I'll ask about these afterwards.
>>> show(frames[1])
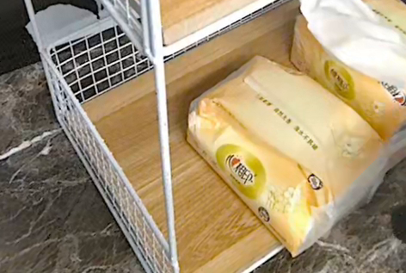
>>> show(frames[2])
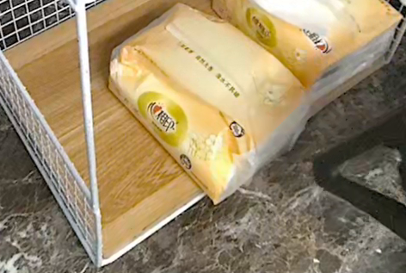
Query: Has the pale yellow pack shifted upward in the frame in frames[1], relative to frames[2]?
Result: no
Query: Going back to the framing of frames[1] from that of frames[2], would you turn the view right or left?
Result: left
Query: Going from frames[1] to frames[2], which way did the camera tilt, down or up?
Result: down
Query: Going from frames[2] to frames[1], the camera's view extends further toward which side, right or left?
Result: left
